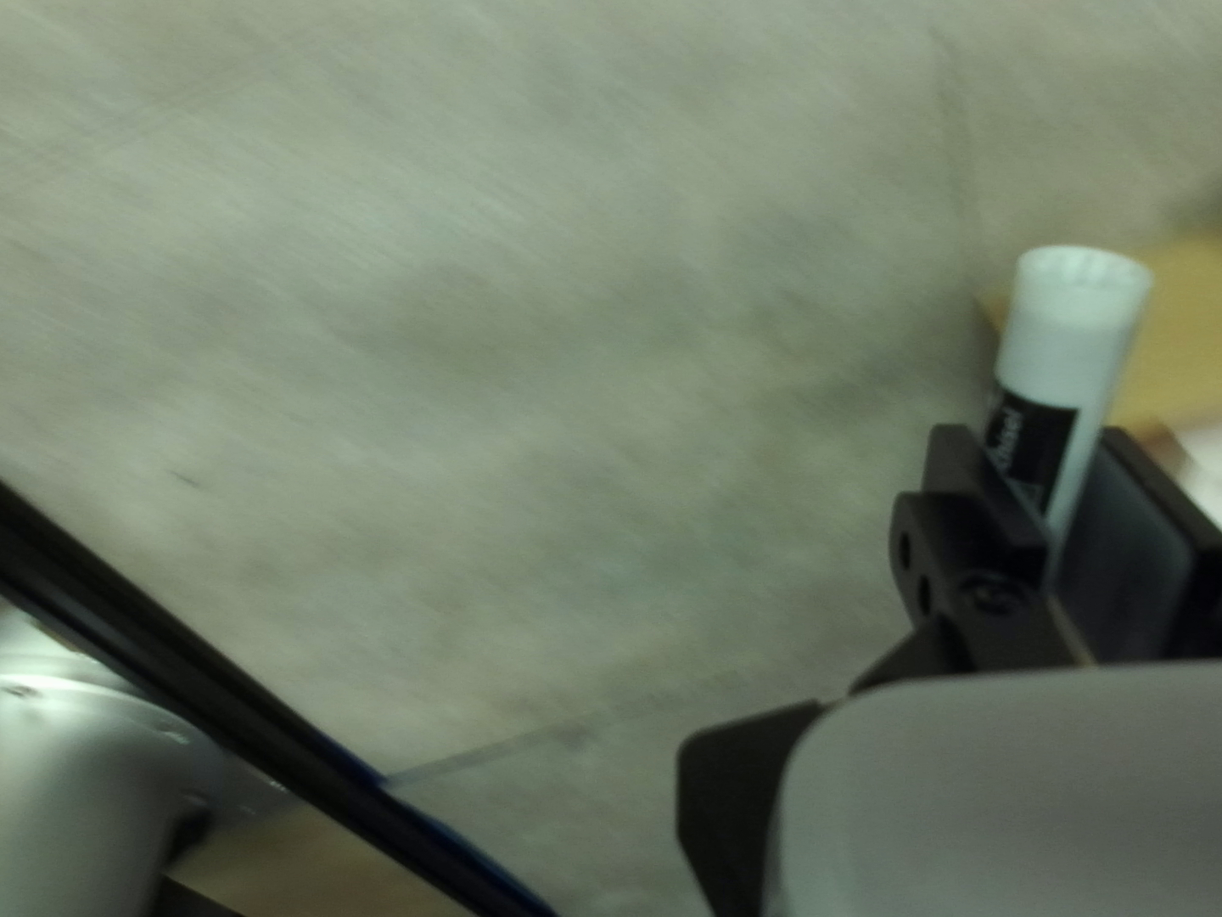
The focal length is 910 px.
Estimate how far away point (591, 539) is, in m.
0.334
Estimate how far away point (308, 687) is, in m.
0.382
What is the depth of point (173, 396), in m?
0.274
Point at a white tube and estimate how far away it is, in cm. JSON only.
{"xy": [1080, 284], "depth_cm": 12.6}
